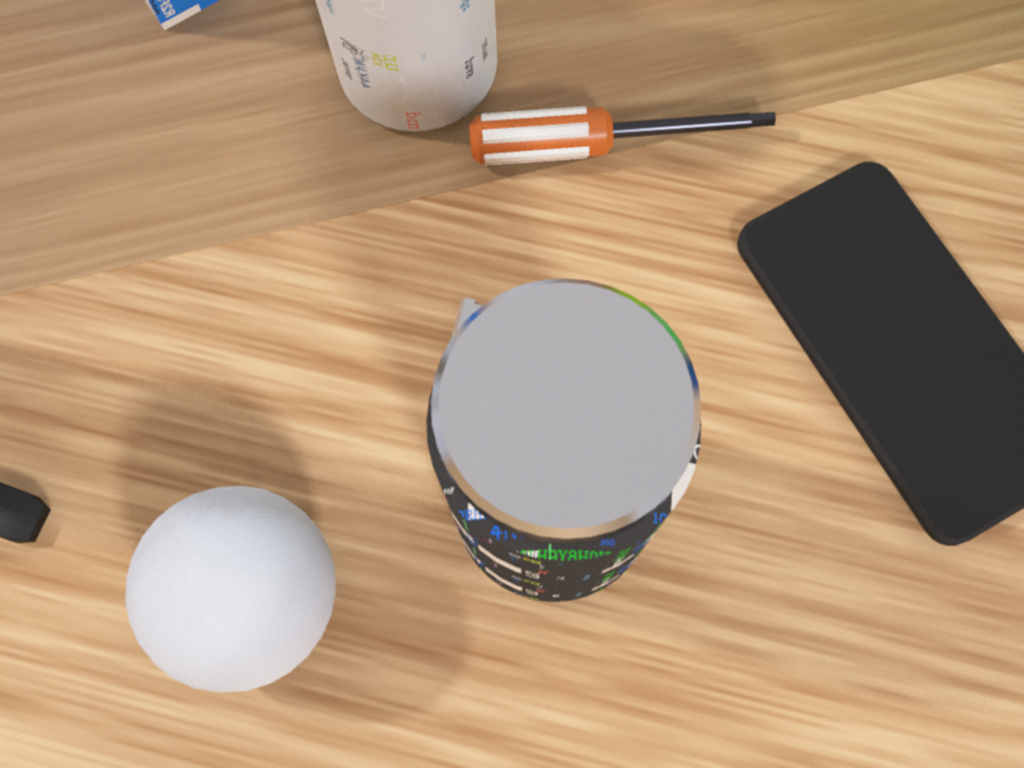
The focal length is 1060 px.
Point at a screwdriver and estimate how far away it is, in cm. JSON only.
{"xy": [581, 132], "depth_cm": 41.2}
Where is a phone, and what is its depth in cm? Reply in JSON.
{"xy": [900, 345], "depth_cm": 39.7}
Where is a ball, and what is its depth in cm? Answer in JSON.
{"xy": [230, 589], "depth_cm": 31.7}
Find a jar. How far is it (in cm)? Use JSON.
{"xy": [562, 434], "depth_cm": 25.2}
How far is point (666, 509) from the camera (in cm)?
26.6
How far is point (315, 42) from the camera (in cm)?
44.7
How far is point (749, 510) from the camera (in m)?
0.388
